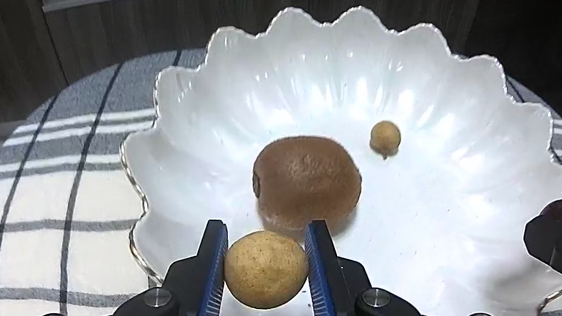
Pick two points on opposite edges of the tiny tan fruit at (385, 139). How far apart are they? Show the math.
Real size ≈ 2.9 cm
Edge pixels: (385, 120), (385, 159)
Size in pixels = 159 − 120 = 39 px
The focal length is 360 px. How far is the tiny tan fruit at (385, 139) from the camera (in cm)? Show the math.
Distance from the camera = focal length × real size / size in pixels = 360 × 2.9 / 39 = 26.8 cm
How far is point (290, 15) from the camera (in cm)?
28.4
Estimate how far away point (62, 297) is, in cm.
18.5
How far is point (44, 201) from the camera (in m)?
0.234
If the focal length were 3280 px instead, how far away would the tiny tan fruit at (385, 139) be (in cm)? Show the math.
Distance from the camera = focal length × real size / size in pixels = 3280 × 2.9 / 39 = 243.9 cm
